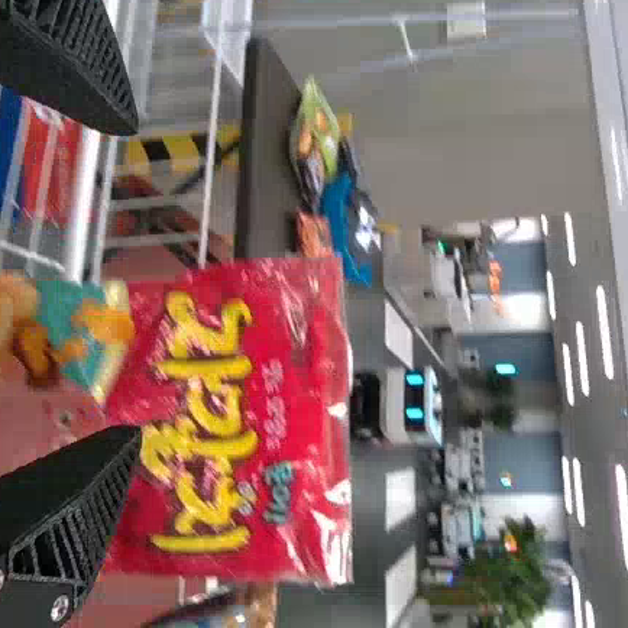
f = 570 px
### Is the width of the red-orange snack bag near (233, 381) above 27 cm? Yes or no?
no

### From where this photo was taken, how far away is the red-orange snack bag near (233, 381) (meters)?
0.282

